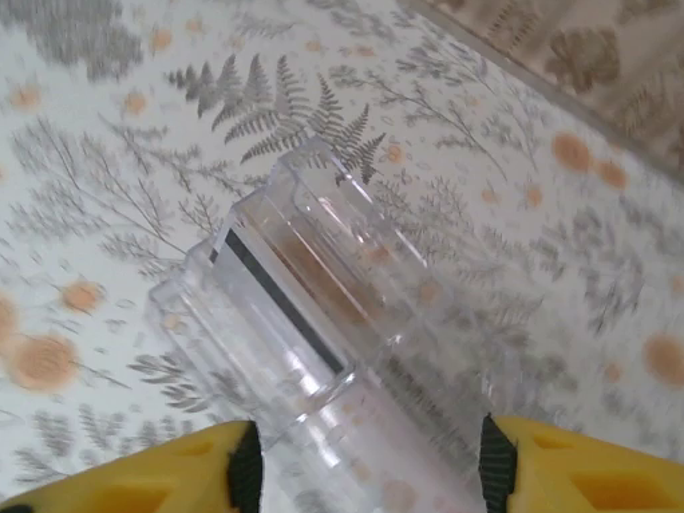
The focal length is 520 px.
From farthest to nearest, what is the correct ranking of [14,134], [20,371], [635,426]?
1. [635,426]
2. [14,134]
3. [20,371]

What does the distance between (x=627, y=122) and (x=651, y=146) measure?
1.30 inches

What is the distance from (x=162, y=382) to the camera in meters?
0.285

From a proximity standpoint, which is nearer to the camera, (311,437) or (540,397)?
(311,437)

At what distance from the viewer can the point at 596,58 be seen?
44.1 centimetres

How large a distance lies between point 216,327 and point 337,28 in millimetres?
261

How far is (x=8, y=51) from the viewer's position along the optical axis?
335mm

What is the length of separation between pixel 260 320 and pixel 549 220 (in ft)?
0.809

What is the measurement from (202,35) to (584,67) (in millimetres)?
328

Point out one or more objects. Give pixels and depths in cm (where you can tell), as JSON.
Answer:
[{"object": "striped credit card", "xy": [284, 306], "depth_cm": 25.0}, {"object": "clear tray", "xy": [383, 224]}]

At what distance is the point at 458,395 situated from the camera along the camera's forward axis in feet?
1.064

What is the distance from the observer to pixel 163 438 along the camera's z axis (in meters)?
0.275

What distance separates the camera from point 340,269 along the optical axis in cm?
33.7

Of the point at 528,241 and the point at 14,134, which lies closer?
the point at 14,134

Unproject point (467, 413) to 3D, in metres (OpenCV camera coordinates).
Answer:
(0.078, 0.097, 0.322)

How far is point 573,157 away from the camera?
432 millimetres

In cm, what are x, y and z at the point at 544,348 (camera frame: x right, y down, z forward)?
(13.9, 6.3, 35.3)

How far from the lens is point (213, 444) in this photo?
3.26 inches
